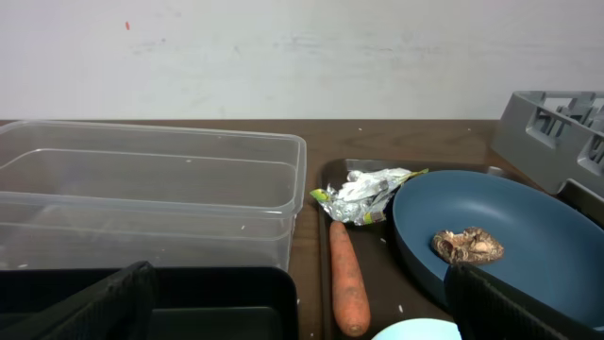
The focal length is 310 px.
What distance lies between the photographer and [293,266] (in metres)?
0.30

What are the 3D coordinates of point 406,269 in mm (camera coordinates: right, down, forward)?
(102, 99, 305)

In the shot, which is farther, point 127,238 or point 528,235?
point 528,235

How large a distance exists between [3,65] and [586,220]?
0.85 meters

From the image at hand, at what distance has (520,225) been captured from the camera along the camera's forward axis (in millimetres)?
344

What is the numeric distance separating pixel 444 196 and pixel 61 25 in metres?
0.63

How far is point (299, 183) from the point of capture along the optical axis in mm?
256

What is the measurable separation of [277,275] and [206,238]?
6.4cm

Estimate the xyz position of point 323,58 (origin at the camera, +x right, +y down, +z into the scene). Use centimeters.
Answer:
(3.4, -20.7, 56.3)

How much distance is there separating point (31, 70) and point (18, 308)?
18.14 inches

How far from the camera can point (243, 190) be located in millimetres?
366

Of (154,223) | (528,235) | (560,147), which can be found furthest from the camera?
(560,147)

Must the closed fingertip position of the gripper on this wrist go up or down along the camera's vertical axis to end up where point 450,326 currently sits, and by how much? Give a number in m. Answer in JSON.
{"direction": "down", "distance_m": 0.071}

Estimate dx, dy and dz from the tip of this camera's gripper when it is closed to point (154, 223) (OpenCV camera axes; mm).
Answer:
(-114, 7, 139)

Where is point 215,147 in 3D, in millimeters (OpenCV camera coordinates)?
(-97, -25, 335)

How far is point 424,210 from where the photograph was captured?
13.98 inches

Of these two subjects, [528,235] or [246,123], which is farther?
[246,123]

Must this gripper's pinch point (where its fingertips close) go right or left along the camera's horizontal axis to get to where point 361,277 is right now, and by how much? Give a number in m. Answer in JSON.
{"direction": "right", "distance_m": 0.052}

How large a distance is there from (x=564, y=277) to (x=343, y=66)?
447mm

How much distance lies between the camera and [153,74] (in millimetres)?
545

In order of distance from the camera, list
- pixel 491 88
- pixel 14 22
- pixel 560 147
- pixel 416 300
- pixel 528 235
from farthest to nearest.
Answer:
pixel 491 88, pixel 14 22, pixel 560 147, pixel 528 235, pixel 416 300

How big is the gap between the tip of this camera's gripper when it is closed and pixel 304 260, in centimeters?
22.5

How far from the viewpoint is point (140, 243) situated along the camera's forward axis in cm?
24.9

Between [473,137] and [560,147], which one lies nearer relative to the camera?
[560,147]

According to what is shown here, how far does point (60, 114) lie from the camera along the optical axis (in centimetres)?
56.6

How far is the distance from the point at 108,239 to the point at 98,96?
42.1cm

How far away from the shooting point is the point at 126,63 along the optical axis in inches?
20.90
